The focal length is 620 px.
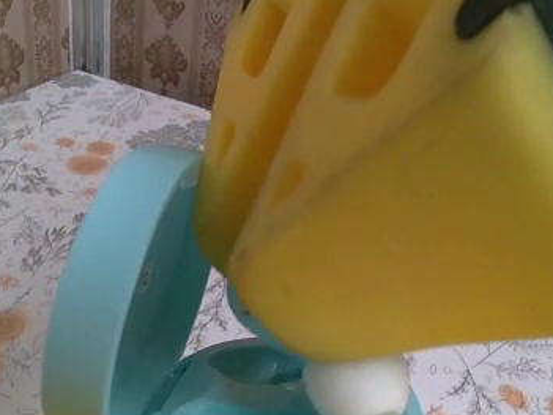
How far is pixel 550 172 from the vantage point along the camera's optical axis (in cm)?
4.5

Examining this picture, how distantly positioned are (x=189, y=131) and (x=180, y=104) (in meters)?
0.076

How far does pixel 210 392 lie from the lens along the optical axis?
84 millimetres

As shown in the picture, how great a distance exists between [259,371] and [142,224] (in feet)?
0.140

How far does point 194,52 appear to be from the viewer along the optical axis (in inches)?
33.21

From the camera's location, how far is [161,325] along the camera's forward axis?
3.25 inches

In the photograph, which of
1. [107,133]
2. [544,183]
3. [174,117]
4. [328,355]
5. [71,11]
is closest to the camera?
[544,183]

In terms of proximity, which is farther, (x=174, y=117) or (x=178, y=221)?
(x=174, y=117)

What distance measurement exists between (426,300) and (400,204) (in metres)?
0.012

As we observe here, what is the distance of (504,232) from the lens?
4.9 centimetres

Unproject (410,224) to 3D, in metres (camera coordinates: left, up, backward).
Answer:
(-0.011, -0.001, -0.051)

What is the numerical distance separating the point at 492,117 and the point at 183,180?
0.041 m

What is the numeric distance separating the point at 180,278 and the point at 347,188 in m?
0.042

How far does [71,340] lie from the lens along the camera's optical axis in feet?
0.204

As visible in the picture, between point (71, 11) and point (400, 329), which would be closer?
point (400, 329)

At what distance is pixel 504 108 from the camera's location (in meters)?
0.042

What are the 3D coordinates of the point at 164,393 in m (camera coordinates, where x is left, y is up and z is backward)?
(0.015, -0.025, -0.081)

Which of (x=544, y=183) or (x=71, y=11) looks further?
(x=71, y=11)

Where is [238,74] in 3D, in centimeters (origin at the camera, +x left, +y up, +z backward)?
(0.5, 1.7, -8.0)

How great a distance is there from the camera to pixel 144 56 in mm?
877

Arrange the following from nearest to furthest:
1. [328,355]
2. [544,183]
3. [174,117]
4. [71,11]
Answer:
[544,183] < [328,355] < [174,117] < [71,11]

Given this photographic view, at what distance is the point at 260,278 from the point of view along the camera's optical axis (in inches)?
2.37

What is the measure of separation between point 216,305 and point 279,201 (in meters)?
0.421
